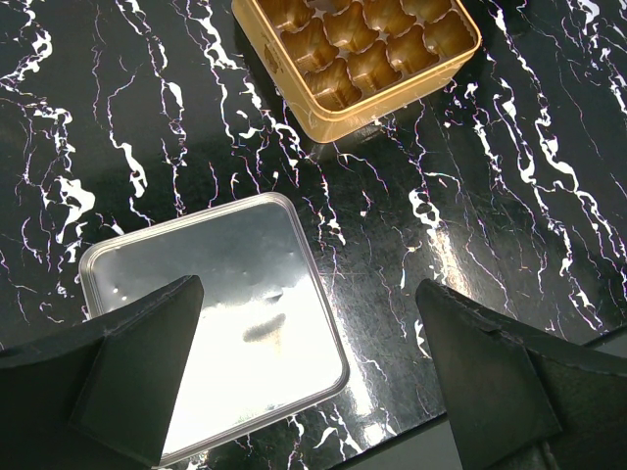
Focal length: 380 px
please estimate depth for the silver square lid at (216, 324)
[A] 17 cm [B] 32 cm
[B]
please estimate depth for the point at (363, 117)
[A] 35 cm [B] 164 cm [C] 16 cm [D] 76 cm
[A]
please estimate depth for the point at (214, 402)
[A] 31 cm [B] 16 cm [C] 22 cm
[A]
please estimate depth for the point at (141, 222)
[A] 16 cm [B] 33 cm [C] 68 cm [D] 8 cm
[B]
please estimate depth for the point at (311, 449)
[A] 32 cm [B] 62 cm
[A]
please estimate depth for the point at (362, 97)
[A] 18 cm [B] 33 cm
[B]
